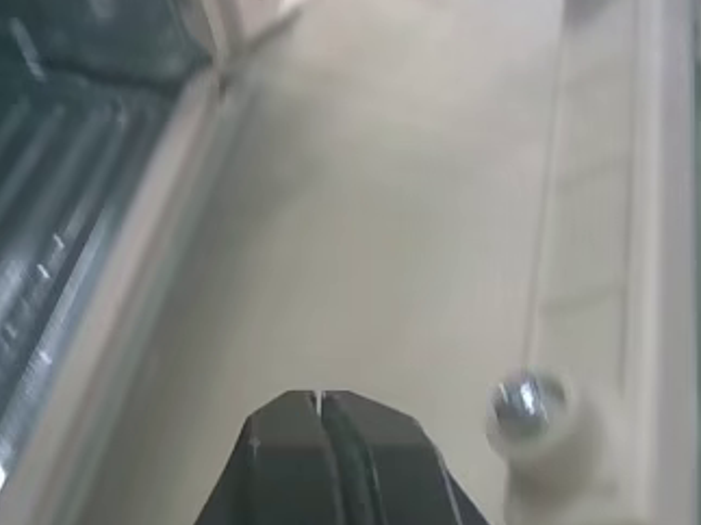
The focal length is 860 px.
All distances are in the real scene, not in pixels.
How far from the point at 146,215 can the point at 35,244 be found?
0.127 feet

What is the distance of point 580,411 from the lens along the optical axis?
0.318 feet

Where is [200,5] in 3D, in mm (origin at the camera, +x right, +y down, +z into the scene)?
(-49, -83, 284)

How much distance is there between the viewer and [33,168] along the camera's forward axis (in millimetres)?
277

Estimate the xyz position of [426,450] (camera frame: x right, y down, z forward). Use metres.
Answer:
(0.007, 0.018, 0.080)

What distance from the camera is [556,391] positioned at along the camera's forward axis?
100 millimetres

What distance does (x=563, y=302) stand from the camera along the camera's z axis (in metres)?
0.122

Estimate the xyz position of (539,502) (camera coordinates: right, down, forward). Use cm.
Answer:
(2.1, 2.7, 9.8)

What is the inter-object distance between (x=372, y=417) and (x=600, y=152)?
0.070 metres

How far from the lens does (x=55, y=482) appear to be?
189 mm

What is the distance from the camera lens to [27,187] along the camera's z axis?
10.66 inches

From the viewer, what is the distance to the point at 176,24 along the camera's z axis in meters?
0.291

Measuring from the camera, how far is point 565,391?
10.0 centimetres

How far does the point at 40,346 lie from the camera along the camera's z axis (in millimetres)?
223

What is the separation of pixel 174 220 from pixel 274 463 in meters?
0.185
